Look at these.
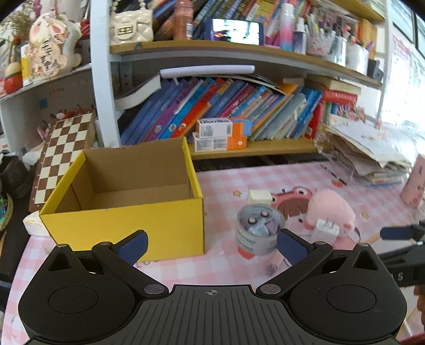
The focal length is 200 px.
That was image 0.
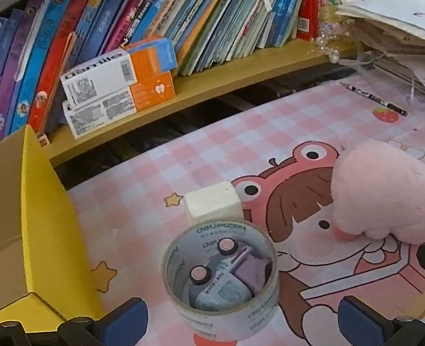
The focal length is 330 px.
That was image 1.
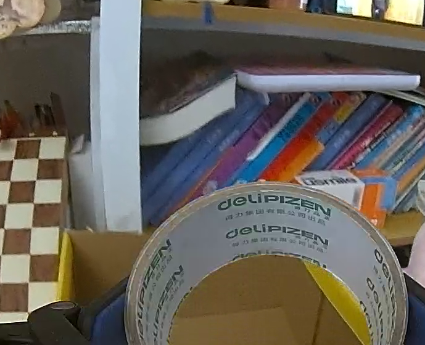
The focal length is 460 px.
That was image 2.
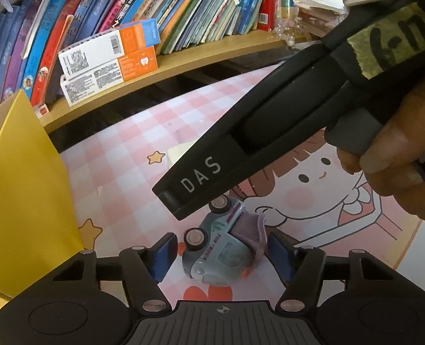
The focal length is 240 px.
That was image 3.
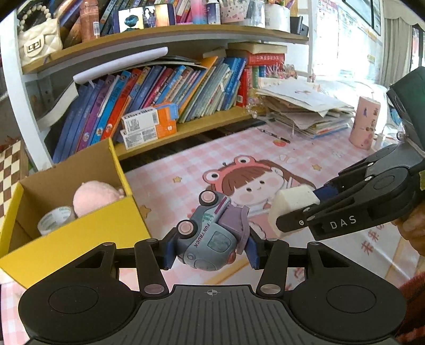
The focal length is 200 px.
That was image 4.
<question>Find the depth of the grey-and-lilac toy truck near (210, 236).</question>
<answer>Roughly 12.2 centimetres.</answer>
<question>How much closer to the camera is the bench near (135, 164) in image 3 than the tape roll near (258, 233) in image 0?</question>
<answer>5.5 centimetres.</answer>
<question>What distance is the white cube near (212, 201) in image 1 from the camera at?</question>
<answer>Roughly 25.5 centimetres.</answer>
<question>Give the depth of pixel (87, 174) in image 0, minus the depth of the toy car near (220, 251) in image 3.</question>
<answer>25.6 centimetres.</answer>
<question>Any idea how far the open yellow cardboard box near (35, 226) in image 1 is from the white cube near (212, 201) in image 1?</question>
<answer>Roughly 13.2 centimetres.</answer>
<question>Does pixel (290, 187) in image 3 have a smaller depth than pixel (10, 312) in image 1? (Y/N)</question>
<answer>N.</answer>
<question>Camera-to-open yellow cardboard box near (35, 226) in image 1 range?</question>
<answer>Roughly 18.5 centimetres.</answer>
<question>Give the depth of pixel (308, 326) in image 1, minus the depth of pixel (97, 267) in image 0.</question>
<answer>13.1 centimetres.</answer>
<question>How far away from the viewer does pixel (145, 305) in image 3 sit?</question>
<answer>Roughly 5.9 centimetres.</answer>
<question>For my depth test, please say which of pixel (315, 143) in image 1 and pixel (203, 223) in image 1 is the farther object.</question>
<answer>Pixel (315, 143) in image 1.</answer>
